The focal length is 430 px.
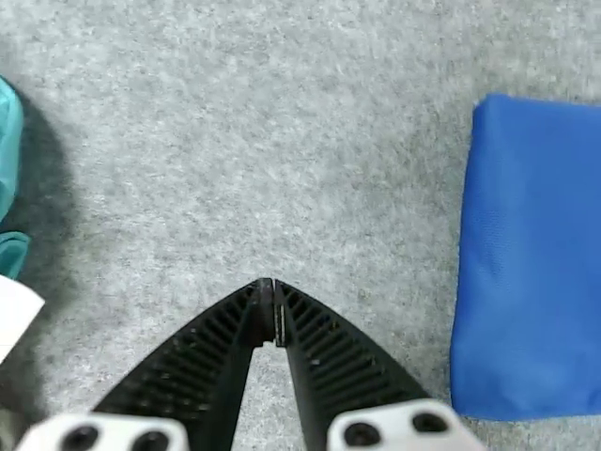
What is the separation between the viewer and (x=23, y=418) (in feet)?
0.668

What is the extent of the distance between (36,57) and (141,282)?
12.0cm

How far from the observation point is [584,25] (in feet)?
0.682

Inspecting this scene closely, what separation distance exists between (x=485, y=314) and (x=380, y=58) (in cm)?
13.5

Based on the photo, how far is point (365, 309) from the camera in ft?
0.696

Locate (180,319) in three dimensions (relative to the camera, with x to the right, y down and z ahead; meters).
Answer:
(-0.054, 0.049, 0.211)

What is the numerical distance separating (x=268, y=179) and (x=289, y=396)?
0.108 metres

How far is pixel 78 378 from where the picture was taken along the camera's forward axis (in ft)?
0.693

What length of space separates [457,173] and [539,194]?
0.130 feet

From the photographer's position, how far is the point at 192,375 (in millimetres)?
90

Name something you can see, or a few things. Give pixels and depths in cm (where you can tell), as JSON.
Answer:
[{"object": "blue shirt", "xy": [535, 255], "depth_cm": 20.9}, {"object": "teal shirt", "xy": [7, 141]}]

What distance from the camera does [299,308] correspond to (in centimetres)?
11.6

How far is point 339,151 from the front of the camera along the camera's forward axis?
211 mm

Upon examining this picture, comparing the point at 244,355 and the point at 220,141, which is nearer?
the point at 244,355

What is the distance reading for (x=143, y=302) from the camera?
21.1 cm

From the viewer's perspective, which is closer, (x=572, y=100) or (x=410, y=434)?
(x=410, y=434)

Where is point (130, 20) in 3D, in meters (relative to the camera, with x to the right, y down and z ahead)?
(-0.078, -0.097, 0.208)

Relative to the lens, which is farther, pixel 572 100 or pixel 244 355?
pixel 572 100
